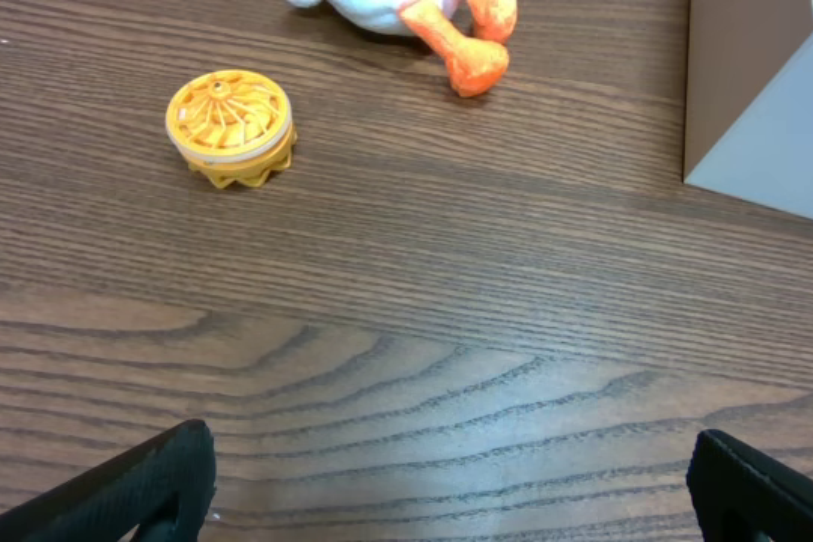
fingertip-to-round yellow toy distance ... 16.9 cm
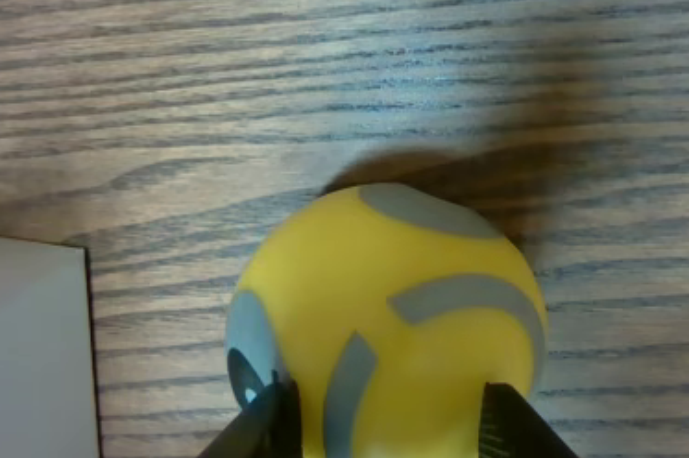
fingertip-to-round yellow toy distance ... 1.7 cm
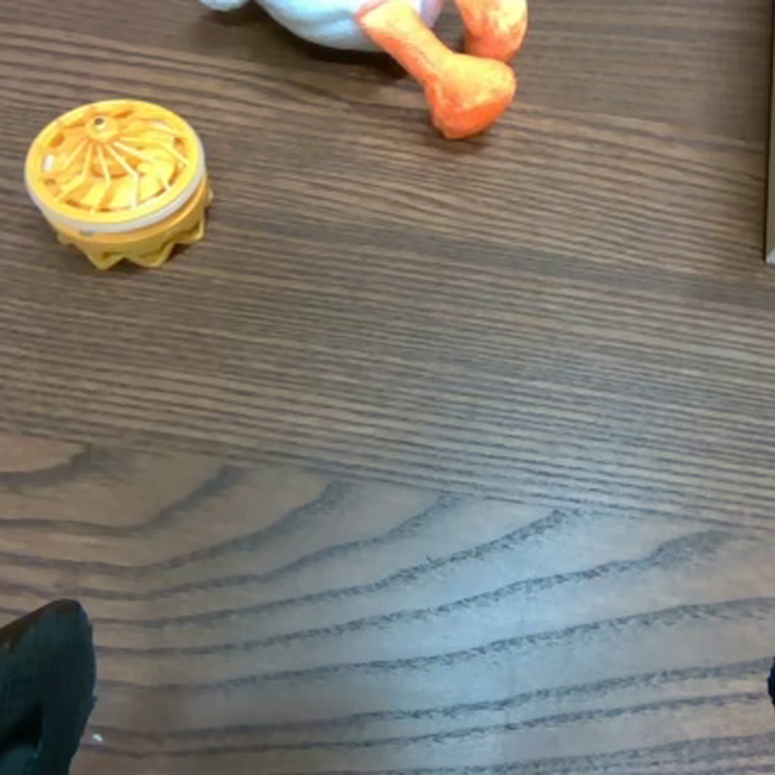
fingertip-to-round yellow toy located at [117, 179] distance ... 17.0 cm
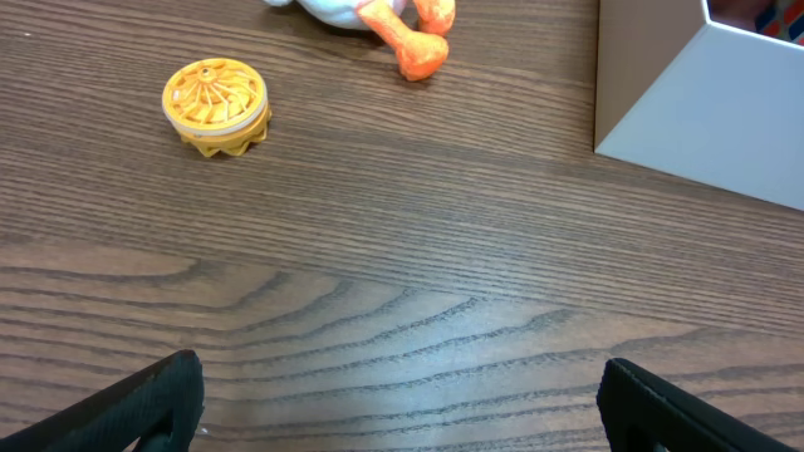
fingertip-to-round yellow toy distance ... 16.9 cm
